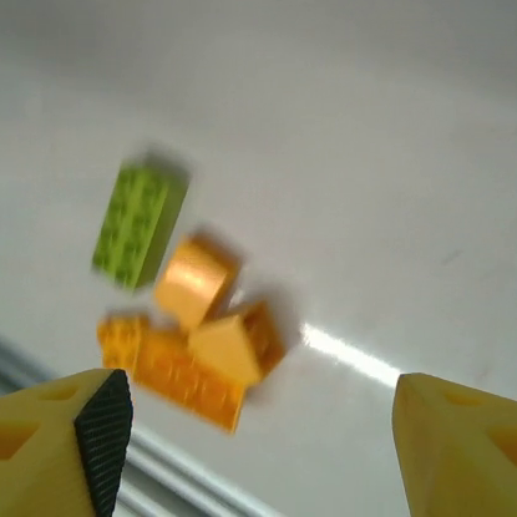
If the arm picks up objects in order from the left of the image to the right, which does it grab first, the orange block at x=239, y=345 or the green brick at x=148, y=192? the green brick
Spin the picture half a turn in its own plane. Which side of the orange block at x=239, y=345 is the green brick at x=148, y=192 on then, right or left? right
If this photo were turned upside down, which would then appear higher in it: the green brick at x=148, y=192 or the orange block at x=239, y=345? the orange block
